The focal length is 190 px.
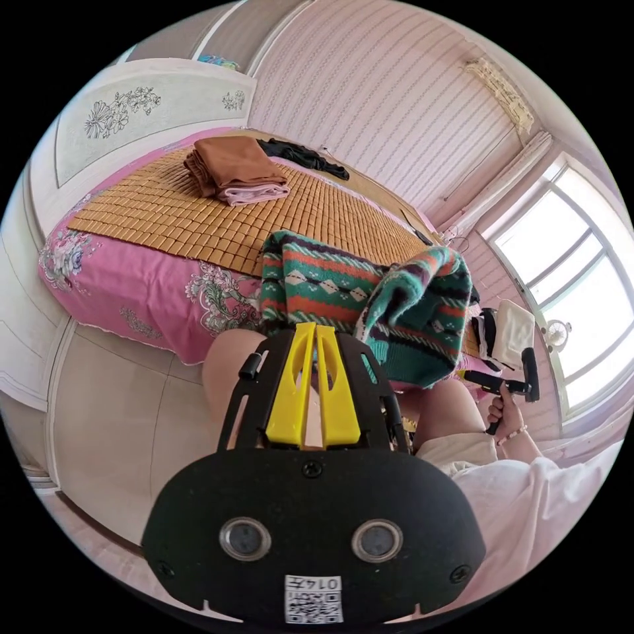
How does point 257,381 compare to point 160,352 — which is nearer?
point 257,381

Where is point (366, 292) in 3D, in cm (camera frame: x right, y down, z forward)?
(9.0, -6.1, 34.9)

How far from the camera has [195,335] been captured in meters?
0.29

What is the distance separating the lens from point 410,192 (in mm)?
1502

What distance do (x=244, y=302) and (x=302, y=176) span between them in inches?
29.34

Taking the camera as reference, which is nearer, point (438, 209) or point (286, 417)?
point (286, 417)

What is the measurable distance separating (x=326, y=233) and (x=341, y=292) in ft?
0.89

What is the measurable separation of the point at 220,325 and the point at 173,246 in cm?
18.9

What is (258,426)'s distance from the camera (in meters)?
0.06

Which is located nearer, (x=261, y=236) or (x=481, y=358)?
(x=261, y=236)

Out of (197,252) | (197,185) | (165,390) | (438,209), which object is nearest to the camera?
(197,252)

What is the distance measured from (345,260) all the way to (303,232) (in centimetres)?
17.4

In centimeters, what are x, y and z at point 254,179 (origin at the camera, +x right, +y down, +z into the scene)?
(-16.8, -36.9, 37.6)

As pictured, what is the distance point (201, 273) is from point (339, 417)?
0.32 metres

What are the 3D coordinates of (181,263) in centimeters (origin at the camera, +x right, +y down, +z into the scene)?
(-24.6, -10.8, 26.7)

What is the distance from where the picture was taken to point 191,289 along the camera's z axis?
26.1 centimetres

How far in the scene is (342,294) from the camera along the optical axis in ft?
1.07

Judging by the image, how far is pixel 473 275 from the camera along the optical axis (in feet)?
4.72

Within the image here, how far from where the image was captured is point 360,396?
0.07 m

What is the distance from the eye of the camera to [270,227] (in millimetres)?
399

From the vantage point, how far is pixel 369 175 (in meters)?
1.43

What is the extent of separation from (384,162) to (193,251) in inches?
75.18

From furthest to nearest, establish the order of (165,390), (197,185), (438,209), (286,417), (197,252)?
(438,209) > (165,390) > (197,185) > (197,252) > (286,417)
